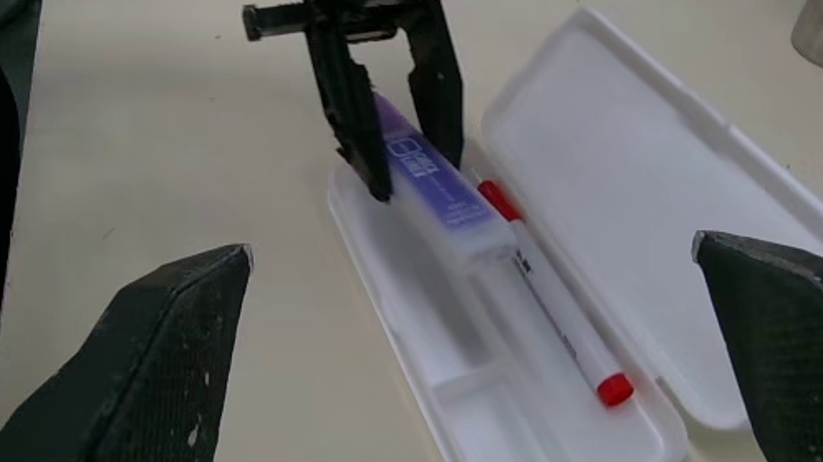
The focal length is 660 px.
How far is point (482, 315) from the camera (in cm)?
29.4
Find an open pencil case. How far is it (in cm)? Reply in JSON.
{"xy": [683, 199], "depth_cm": 27.6}
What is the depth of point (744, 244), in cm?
9.1
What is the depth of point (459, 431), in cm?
25.9
